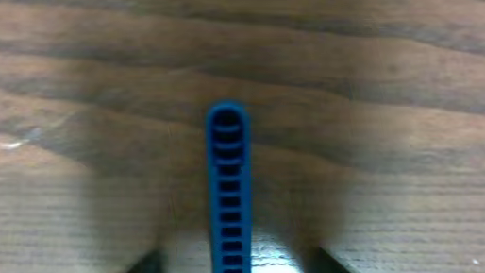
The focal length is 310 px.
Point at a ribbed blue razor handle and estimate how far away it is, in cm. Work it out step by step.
Pixel: (226, 124)
Edges: (211, 214), (250, 212)
Span in pixels = sqrt((250 - 211)**2 + (214 - 212)**2) = 39 px
Real span ~ 1.1 cm
Depth = focal length * real span / span in pixels = 310 * 1.1 / 39 = 8.7 cm
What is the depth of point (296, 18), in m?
0.078
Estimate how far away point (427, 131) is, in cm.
8.6
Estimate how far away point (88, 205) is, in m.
0.091
